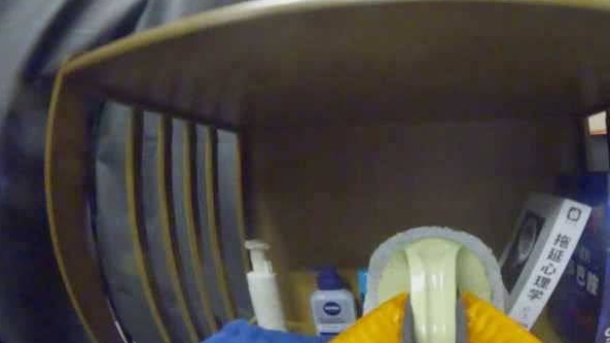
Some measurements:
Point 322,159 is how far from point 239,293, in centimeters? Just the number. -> 27.1
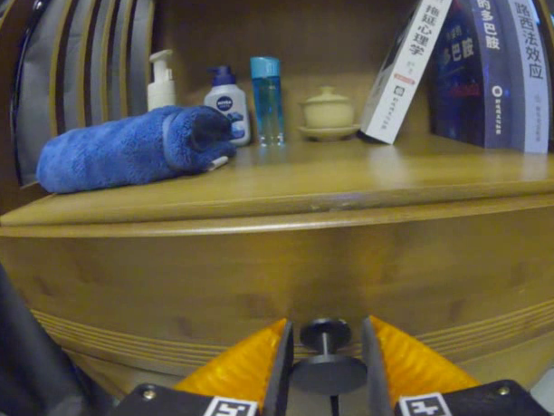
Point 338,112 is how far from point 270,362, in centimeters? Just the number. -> 33.8
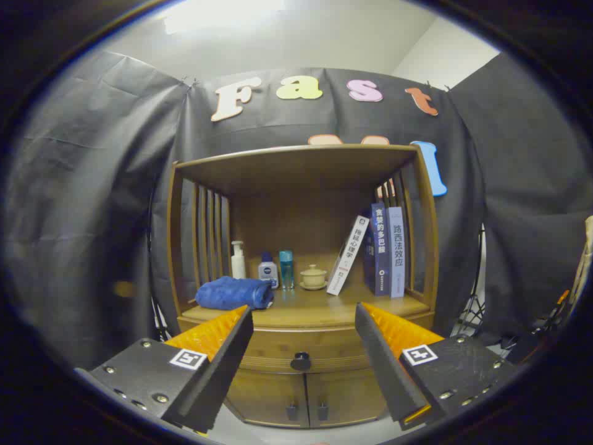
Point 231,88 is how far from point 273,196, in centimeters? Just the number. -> 81.1
